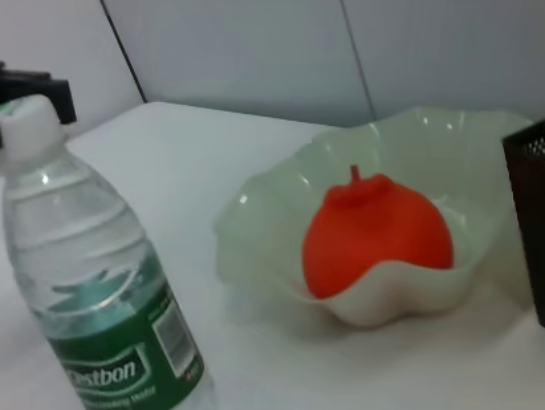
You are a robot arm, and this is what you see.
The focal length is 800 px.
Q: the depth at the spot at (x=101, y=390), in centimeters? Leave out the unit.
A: 38.0
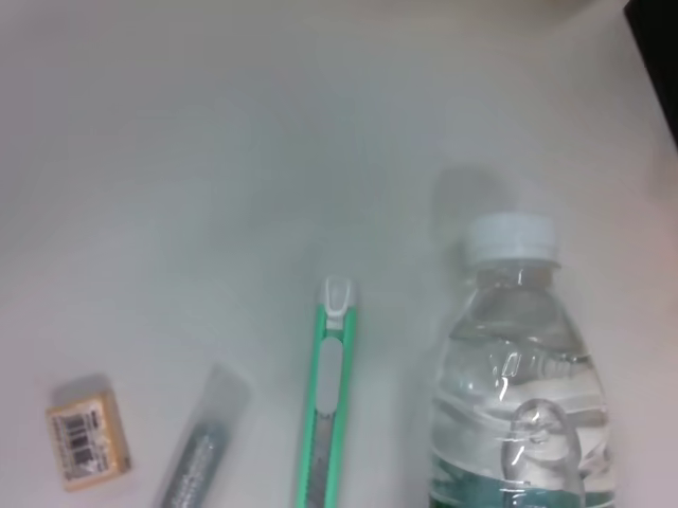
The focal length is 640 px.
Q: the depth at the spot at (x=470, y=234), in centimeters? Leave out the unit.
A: 24.8
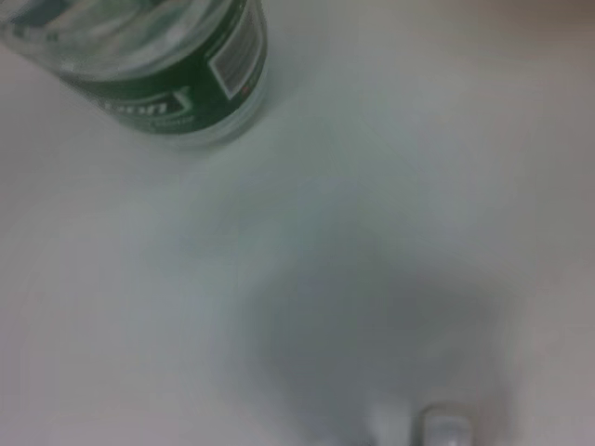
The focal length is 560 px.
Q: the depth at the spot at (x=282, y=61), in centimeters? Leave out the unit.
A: 20.9
